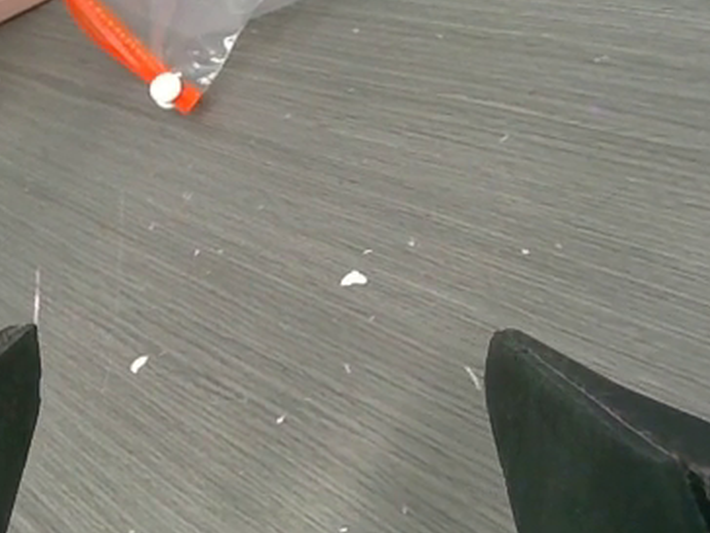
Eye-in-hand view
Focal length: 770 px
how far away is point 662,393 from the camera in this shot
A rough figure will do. Approximately 254 mm.
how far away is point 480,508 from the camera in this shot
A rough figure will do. Approximately 260 mm.
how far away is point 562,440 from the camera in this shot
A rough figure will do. Approximately 115 mm.
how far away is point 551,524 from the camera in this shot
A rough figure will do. Approximately 120 mm.
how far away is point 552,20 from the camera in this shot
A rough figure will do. Approximately 327 mm.
